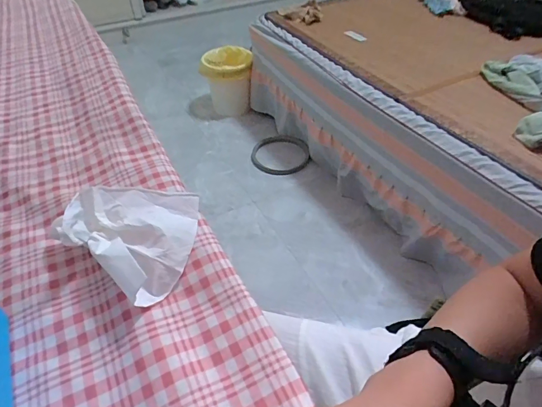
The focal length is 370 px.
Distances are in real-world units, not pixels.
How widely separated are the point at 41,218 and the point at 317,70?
1.224m

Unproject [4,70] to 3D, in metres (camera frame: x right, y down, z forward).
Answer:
(-0.423, -0.211, 0.590)

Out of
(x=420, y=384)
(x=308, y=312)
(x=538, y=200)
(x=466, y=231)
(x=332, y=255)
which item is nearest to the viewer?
(x=420, y=384)

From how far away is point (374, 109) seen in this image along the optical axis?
3.864 feet

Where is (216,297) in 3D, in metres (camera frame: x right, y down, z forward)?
(-0.042, 0.072, 0.283)

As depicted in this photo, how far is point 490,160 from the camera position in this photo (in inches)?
35.71

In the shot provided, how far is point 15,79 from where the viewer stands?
56.8cm

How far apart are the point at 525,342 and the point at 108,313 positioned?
0.336 m

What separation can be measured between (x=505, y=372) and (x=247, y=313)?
0.169 m

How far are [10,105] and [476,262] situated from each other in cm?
108.4

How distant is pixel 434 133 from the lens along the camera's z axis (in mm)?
990

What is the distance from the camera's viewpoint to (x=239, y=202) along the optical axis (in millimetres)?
1453

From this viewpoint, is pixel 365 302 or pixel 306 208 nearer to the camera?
pixel 365 302

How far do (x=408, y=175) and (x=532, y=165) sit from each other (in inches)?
12.29

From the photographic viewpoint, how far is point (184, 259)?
0.294 meters

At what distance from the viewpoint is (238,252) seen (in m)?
1.255

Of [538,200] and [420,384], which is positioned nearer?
[420,384]

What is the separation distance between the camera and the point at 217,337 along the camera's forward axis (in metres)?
0.263

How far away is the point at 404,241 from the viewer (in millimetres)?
1218

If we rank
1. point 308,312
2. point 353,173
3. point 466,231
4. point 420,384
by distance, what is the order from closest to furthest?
point 420,384 → point 466,231 → point 308,312 → point 353,173

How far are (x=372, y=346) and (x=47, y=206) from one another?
417mm

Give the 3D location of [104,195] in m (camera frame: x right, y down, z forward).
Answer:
(-0.141, -0.007, 0.313)

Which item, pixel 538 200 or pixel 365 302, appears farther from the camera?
pixel 365 302
